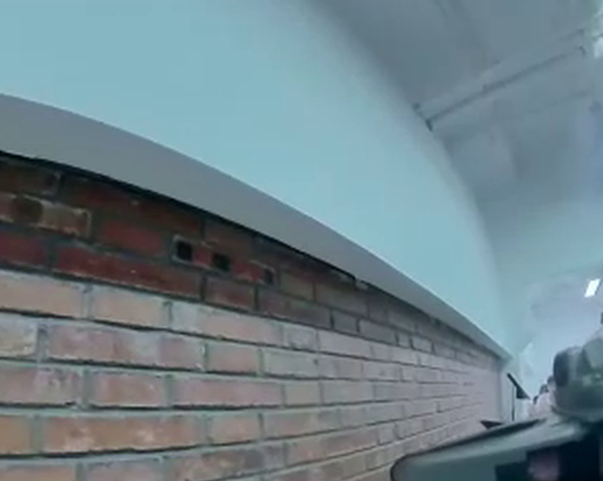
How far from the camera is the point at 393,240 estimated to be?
84.7 centimetres

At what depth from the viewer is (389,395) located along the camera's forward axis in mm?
856

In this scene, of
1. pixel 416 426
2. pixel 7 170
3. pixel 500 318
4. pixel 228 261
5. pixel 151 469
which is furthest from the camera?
pixel 500 318

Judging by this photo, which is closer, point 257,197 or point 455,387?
point 257,197

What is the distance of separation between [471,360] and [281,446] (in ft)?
5.75

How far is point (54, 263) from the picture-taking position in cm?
33.1

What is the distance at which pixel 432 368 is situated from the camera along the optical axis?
1.20 metres

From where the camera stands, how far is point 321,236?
624 mm

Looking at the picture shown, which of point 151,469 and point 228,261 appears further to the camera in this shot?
point 228,261

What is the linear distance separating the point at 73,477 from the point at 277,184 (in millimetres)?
515

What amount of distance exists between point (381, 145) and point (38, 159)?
3.203 ft

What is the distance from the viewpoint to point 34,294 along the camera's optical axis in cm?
29.4

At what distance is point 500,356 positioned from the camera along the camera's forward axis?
2.54 meters

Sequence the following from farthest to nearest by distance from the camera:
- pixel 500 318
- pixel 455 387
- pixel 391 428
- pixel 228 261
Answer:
pixel 500 318 → pixel 455 387 → pixel 391 428 → pixel 228 261

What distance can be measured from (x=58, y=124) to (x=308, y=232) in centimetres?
43.3

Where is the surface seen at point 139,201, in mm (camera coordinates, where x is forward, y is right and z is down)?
(473, -252, -75)

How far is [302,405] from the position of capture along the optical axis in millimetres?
567

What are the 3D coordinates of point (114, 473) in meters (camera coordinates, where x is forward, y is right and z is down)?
(0.263, -0.224, 0.280)

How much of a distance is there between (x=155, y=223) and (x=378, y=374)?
71.3 centimetres

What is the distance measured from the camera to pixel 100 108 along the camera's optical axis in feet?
1.06

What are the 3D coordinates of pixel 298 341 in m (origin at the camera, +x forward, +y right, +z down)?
(0.627, -0.001, 0.205)

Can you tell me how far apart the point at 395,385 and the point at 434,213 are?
77.1cm

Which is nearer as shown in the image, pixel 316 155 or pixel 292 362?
pixel 292 362
